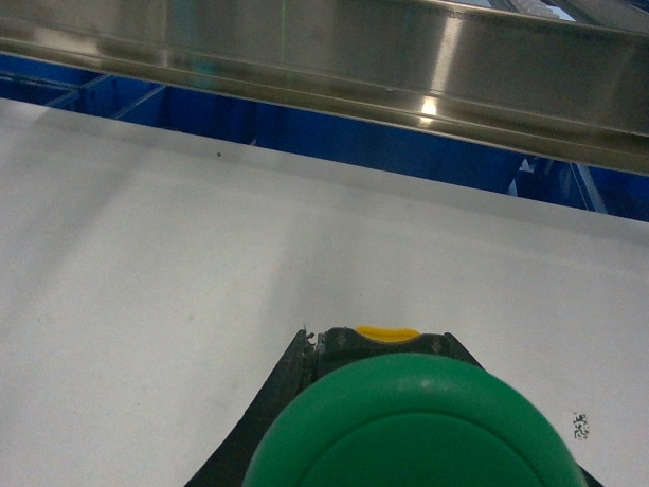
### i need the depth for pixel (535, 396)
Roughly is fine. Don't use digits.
Two hundred ninety-four millimetres

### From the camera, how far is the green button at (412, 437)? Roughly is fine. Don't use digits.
Fifty-nine millimetres

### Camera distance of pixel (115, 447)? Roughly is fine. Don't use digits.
Two hundred fifty-four millimetres

